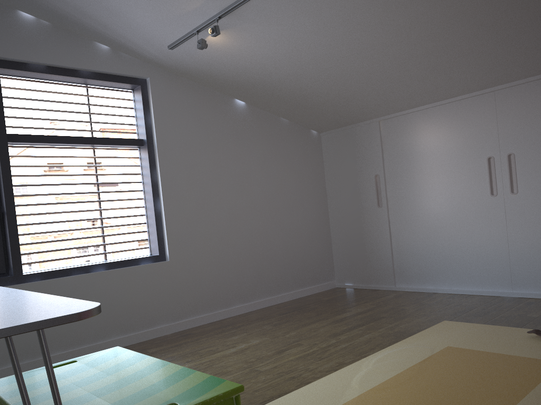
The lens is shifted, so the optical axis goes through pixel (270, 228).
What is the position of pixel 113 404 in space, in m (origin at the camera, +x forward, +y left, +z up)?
(1.26, 0.42, -0.48)

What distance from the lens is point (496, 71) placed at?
3613 mm

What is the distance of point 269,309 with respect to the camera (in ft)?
14.7

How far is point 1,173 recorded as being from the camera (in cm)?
314

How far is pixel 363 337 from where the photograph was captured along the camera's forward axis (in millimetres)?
3174

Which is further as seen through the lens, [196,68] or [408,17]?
[196,68]

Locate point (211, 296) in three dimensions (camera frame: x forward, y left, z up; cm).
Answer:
(417, 53, -61)

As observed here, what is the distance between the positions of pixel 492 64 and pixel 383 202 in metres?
1.67

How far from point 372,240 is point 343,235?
377 millimetres

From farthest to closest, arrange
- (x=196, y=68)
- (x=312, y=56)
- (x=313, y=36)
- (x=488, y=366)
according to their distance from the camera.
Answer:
(x=196, y=68) → (x=312, y=56) → (x=313, y=36) → (x=488, y=366)

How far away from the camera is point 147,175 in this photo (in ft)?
12.9

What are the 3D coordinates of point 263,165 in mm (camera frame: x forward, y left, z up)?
(4677, 71, 624)

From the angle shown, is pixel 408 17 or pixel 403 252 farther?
pixel 403 252

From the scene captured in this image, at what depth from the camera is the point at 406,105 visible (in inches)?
172

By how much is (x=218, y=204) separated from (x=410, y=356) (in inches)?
89.1

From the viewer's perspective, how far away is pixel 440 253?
4.39m

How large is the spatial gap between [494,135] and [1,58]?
3.80 meters

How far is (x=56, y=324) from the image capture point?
2.47 feet

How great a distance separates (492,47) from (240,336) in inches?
109

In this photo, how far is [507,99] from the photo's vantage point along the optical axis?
384cm

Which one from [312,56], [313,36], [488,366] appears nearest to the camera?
[488,366]

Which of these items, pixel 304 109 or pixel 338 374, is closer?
pixel 338 374

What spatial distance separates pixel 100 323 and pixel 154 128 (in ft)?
5.31
